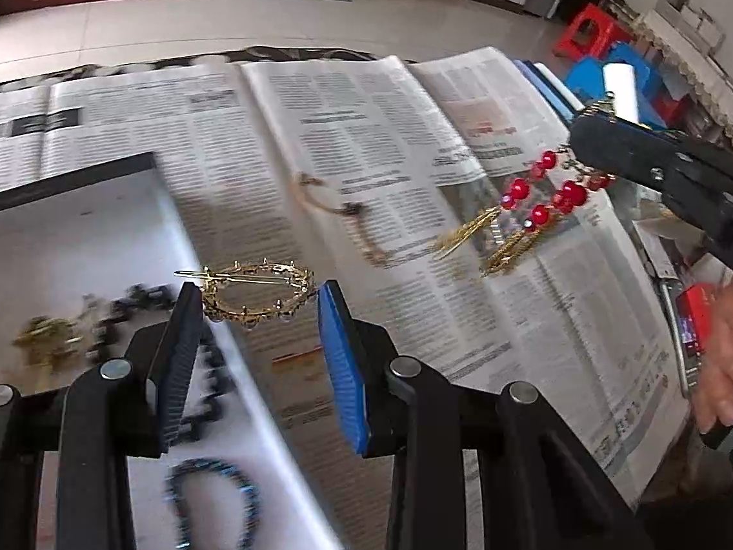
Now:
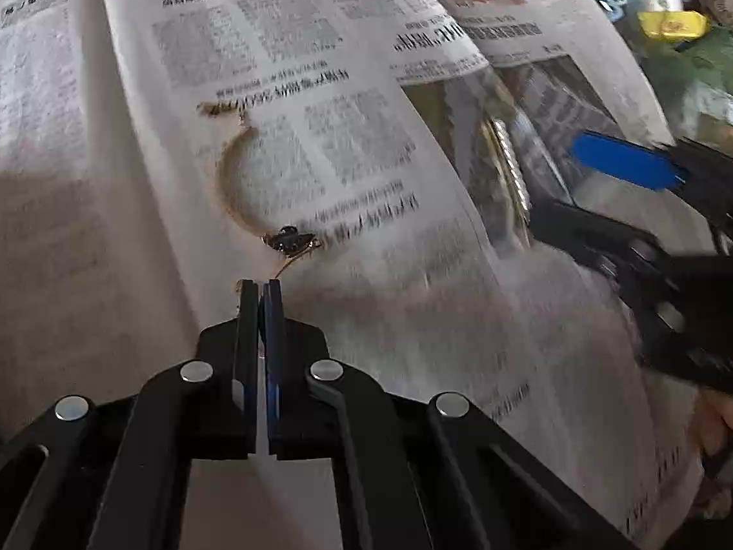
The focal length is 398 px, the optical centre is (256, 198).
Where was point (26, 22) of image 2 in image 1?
[212, 113]
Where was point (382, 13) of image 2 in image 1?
[426, 141]
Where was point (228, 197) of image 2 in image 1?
[356, 235]
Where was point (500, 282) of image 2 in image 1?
[490, 289]
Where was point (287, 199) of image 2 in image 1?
[384, 238]
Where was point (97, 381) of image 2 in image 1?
[295, 320]
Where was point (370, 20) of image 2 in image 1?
[419, 146]
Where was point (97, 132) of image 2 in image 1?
[282, 193]
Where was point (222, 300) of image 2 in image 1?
[358, 282]
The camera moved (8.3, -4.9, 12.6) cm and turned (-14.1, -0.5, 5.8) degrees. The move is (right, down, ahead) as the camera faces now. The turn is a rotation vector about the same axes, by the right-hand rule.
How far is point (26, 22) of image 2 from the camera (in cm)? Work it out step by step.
Match in image 1: (212, 113)
Lens distortion: too large to triangulate
Estimated depth ≈ 18.1 cm
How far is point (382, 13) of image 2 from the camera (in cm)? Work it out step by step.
Match in image 1: (426, 141)
Lens distortion: too large to triangulate
Estimated depth ≈ 20.3 cm
